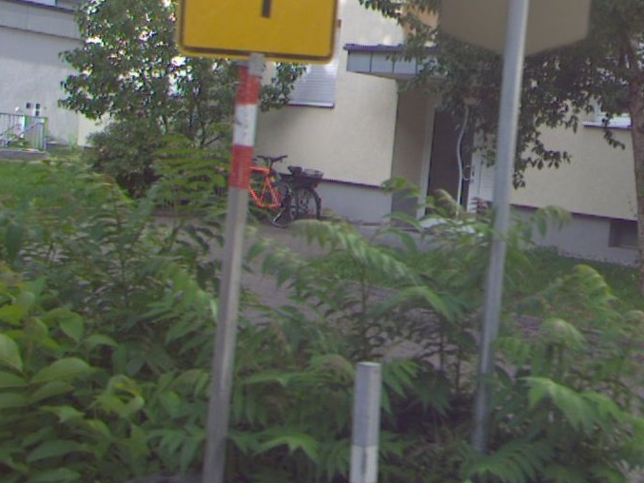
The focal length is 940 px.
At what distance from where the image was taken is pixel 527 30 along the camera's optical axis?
302 cm

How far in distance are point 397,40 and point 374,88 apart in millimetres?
845

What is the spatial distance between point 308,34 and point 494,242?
34.3ft

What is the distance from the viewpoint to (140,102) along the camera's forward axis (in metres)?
16.2

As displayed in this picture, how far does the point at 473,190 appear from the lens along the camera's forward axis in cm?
1431

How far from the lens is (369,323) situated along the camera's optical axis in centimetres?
769

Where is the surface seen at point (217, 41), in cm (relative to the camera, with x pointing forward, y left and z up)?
(249, 26, 50)

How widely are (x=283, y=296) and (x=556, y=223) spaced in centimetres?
528

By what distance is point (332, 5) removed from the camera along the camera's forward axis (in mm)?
2741

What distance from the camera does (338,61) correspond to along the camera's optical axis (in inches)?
113

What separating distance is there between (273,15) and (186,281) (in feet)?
22.0

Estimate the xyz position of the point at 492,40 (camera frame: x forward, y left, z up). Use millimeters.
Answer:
(3256, -600, 685)

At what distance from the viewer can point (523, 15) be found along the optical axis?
9.73 ft

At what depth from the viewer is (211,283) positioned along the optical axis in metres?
9.14

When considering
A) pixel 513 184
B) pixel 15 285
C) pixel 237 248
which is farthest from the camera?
pixel 513 184

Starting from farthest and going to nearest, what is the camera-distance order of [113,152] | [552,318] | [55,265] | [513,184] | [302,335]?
[113,152] > [513,184] > [552,318] > [302,335] > [55,265]

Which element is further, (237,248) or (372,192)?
(372,192)

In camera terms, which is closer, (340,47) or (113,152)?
(340,47)

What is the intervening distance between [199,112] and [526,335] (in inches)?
457

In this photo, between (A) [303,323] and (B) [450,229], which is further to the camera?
(B) [450,229]

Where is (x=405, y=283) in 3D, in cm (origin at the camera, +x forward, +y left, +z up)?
(908, -81, -40)

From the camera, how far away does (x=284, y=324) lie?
292 inches

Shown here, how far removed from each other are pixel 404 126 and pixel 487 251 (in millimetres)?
3705
